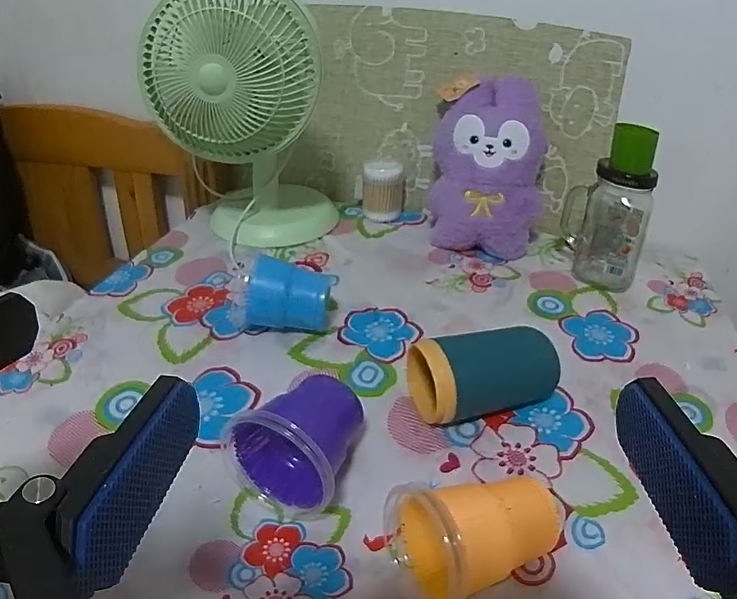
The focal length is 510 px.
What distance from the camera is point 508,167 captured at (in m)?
0.556

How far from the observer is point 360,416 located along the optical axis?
13.53 inches

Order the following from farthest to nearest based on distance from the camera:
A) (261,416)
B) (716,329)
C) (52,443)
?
(716,329)
(52,443)
(261,416)

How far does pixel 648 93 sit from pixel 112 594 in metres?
0.745

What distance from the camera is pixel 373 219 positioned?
68.9 centimetres

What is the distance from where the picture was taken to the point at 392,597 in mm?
256

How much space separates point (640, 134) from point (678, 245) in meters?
0.261

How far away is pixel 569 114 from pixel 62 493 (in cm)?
66.3

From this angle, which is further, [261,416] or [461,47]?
[461,47]

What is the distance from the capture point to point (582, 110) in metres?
0.579

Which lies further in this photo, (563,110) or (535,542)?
(563,110)

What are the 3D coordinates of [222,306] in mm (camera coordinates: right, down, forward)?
(-150, 9, 503)

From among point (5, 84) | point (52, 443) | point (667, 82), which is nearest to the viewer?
point (52, 443)

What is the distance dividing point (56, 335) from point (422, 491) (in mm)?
394

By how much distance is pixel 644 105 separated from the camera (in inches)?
21.66

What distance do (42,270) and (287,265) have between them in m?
0.795

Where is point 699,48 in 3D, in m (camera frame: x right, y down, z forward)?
(0.426, -0.313, 0.485)

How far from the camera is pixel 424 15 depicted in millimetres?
575

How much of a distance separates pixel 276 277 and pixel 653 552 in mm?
369

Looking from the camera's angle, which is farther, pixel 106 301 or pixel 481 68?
pixel 481 68

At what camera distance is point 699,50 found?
48.6 cm

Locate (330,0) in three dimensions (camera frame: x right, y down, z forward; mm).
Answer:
(-58, -399, 593)

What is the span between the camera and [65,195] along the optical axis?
862 mm
